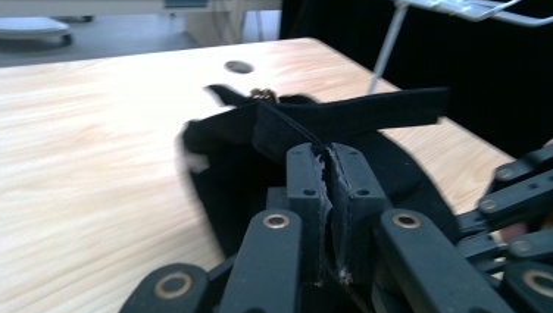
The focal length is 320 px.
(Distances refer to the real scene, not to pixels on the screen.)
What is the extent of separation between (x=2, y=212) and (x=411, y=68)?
1.179 m

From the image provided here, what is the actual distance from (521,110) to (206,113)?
1010 millimetres

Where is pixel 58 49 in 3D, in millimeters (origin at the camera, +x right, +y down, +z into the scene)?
(-1064, -525, 1582)

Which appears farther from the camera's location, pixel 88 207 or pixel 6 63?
pixel 6 63

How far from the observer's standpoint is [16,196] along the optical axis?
11.16 inches

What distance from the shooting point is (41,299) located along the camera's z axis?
22.5 centimetres

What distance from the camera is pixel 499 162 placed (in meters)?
0.454

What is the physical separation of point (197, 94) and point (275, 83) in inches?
5.22

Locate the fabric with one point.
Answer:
(387, 115)

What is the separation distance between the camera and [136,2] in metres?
1.330

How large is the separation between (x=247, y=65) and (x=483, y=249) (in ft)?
1.605

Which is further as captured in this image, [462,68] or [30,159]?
[462,68]

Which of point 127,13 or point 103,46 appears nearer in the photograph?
point 127,13

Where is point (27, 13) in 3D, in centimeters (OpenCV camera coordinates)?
(-88.1, -50.5, 115.1)

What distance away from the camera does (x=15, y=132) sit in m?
0.341

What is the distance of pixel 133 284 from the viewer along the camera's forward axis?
0.242 metres

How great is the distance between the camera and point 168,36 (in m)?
1.932

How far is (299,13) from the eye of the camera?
1417 mm
